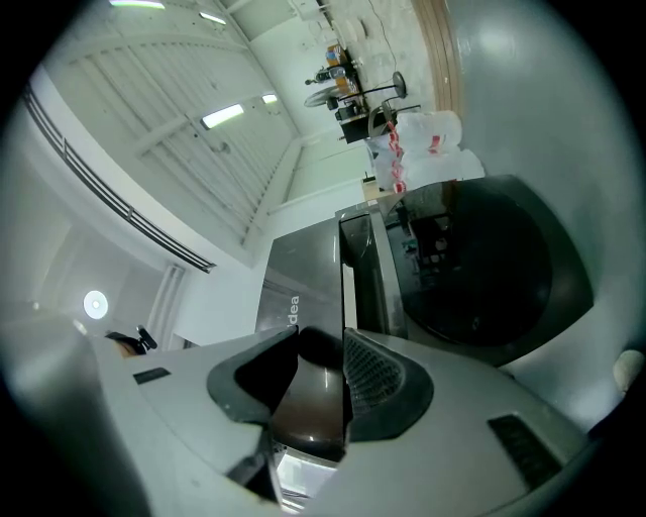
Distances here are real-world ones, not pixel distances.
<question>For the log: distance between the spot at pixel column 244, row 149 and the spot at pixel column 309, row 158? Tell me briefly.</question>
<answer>Straight line: 1.95 metres.</answer>
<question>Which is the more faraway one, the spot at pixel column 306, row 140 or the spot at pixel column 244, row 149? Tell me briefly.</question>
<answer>The spot at pixel column 306, row 140, by depth.</answer>
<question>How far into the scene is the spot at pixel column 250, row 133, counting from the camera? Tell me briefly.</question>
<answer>Roughly 2.71 metres from the viewpoint.</answer>
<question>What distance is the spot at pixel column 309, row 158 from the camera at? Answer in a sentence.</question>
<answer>The camera is 3.94 metres from the spot at pixel column 309, row 158.</answer>
